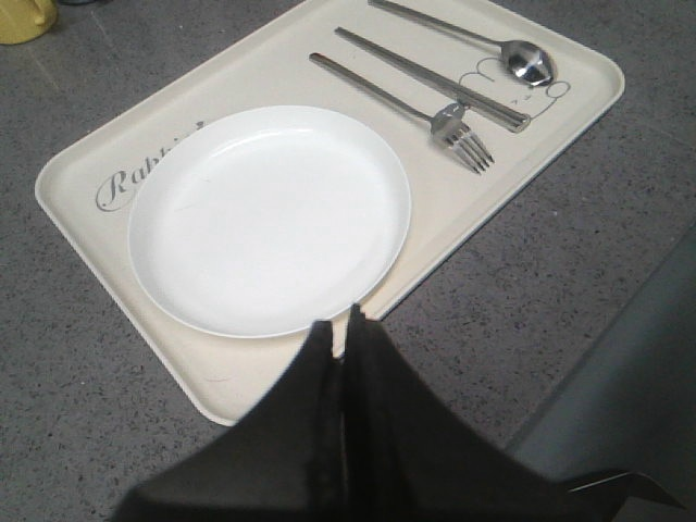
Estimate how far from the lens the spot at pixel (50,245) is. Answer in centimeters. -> Approximately 37.1 cm.
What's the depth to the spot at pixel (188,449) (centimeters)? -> 28.5 cm, roughly.
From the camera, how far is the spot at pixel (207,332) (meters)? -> 0.308 m from the camera.
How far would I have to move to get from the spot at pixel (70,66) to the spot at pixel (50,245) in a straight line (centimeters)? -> The distance is about 19.6 cm.
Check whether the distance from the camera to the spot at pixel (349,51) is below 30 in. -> yes
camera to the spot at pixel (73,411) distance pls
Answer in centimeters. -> It's roughly 30.3 cm from the lens.
